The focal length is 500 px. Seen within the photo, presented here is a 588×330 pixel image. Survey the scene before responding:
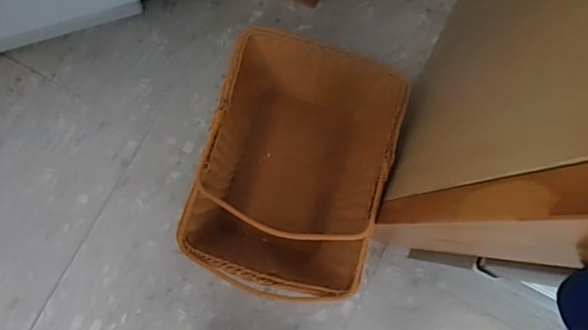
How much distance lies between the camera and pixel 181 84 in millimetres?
1165

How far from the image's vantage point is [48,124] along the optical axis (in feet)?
3.651

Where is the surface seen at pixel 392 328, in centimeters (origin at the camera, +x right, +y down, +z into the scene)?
(22.9, 37.7, 116.0)

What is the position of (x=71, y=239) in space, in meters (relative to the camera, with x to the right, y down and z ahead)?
(-0.486, 0.163, 1.098)

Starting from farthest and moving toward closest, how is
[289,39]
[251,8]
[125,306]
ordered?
[251,8]
[125,306]
[289,39]

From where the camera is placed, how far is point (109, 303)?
3.588 feet

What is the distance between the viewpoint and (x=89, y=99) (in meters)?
1.129

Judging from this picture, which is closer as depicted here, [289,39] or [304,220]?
[289,39]

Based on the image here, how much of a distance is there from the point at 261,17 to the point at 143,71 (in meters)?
0.309

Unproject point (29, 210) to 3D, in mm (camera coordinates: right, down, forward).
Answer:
(-573, 100, 1090)

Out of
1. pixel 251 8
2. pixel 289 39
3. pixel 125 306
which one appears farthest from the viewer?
pixel 251 8

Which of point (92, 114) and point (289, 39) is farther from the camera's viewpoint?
point (92, 114)

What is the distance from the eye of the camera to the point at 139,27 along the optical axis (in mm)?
1152

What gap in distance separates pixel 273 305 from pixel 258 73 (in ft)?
1.672

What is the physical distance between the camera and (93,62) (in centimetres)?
114.2

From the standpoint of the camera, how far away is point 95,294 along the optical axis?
109.4cm

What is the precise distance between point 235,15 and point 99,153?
0.448 meters

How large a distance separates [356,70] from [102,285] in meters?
0.710

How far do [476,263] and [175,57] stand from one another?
790 mm

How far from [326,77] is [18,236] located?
0.745 m

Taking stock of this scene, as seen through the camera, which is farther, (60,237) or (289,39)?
(60,237)

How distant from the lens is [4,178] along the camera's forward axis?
1095 mm

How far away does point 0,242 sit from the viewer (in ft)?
3.513
